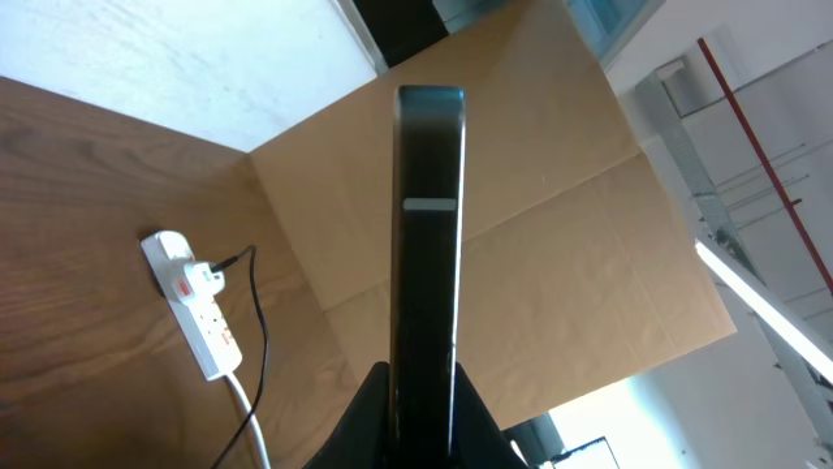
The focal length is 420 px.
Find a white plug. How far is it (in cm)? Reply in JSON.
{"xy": [191, 284], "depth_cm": 53.5}
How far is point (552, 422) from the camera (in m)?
3.356
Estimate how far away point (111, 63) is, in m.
0.539
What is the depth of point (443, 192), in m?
0.064
